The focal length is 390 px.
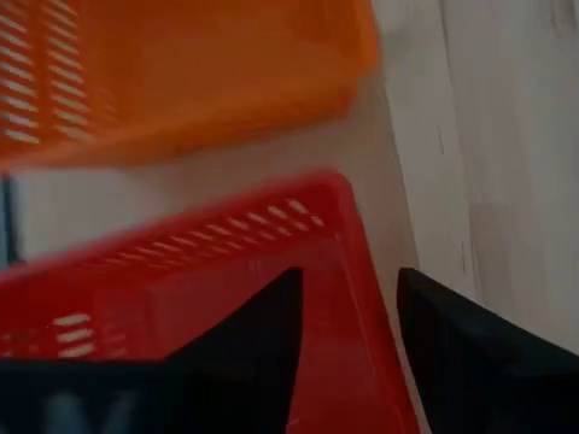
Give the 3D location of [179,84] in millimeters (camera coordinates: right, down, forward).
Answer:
(-51, -62, 187)

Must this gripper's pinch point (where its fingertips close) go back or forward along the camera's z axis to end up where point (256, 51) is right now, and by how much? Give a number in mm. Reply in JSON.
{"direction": "forward", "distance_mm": 72}

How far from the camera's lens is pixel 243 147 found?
7.23 inches

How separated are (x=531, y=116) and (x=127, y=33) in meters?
0.270

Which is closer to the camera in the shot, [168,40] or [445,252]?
[168,40]

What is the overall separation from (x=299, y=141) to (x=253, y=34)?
2.10 inches

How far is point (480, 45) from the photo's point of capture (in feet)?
0.948

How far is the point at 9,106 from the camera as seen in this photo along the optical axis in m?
0.157

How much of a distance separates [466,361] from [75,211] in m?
0.188

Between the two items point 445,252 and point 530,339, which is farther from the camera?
point 445,252

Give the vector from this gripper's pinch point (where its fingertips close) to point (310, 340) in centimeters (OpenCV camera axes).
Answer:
(-1.0, 3.0, 4.8)

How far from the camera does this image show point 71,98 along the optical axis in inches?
7.13

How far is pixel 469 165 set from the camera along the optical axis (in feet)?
0.937

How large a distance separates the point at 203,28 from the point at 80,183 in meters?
0.094

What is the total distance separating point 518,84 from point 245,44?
0.709ft

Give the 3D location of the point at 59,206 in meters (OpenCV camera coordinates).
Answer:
(-0.111, -0.005, 0.198)

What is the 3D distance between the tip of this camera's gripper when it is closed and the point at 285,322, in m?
0.039

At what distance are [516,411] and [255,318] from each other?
45mm

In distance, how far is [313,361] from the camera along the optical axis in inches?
6.17

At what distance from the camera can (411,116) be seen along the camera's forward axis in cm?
30.1

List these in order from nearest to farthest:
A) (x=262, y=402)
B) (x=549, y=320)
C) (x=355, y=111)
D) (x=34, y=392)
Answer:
(x=34, y=392) < (x=262, y=402) < (x=355, y=111) < (x=549, y=320)

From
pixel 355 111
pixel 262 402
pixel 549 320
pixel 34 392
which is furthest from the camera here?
pixel 549 320

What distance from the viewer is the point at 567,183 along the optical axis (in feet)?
0.870

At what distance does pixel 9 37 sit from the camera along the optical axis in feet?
0.533

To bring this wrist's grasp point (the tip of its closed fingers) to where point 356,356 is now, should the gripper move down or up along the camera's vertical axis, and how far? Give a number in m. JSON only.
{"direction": "down", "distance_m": 0.035}

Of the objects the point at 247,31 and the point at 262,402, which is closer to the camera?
the point at 262,402

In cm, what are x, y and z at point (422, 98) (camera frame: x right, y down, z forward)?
(10.5, -9.3, 29.9)
